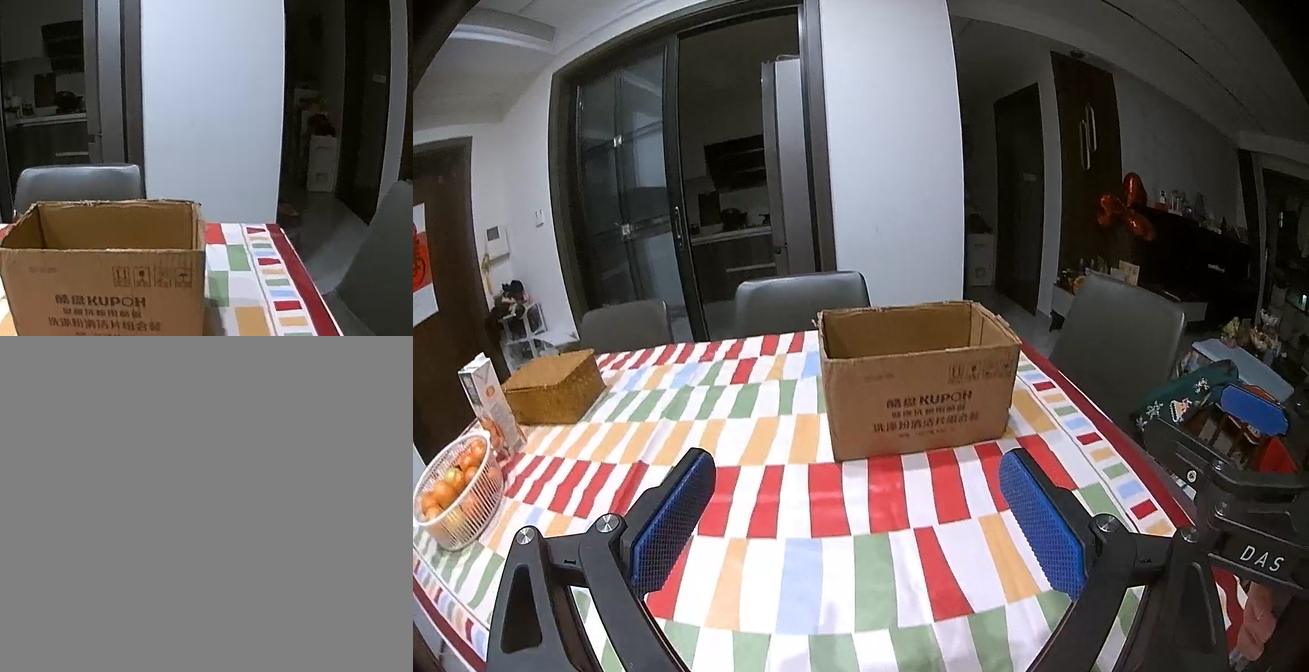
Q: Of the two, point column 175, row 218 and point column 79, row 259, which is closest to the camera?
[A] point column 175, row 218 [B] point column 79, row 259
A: [B] point column 79, row 259
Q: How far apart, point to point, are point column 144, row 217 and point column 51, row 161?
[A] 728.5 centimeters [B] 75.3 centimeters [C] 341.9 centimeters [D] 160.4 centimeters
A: [C] 341.9 centimeters
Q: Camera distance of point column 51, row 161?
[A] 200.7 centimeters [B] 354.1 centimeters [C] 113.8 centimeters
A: [B] 354.1 centimeters
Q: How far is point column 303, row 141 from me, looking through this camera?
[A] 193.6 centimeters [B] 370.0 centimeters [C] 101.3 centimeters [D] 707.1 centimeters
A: [B] 370.0 centimeters
